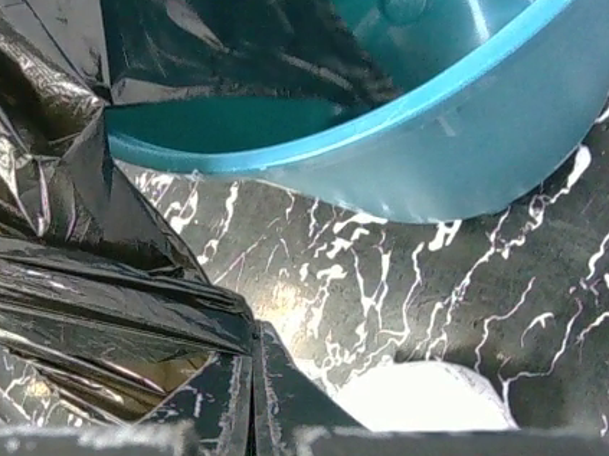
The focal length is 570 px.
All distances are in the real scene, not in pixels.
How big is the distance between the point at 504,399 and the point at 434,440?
37.2 cm

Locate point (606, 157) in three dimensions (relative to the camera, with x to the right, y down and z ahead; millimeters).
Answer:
(188, -43, 369)

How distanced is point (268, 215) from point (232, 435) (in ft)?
1.287

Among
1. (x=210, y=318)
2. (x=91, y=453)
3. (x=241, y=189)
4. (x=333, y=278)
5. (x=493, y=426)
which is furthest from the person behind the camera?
(x=241, y=189)

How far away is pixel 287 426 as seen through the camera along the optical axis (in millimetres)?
79

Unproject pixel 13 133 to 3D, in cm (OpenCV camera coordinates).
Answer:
(-6.9, -2.3, 13.1)

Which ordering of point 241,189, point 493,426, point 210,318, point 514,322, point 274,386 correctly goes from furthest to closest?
point 241,189 → point 514,322 → point 493,426 → point 210,318 → point 274,386

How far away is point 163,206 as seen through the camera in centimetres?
51.3

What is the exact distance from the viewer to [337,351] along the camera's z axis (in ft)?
1.389

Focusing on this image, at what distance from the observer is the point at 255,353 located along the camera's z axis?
11.6 cm

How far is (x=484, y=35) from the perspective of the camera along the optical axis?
0.412 m

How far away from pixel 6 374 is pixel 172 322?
559 millimetres

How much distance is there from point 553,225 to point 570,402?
0.367ft

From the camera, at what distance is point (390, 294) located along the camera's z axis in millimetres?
413

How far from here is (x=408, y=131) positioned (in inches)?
5.61

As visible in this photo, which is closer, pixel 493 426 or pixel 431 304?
pixel 493 426

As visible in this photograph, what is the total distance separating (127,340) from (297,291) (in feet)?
1.079

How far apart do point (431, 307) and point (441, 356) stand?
0.034 m

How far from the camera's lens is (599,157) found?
371 millimetres

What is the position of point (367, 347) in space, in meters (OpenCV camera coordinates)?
(0.046, 0.088, 0.414)

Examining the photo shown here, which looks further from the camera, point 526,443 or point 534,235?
point 534,235

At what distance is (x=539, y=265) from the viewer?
37.5 centimetres

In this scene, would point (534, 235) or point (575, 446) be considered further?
point (534, 235)
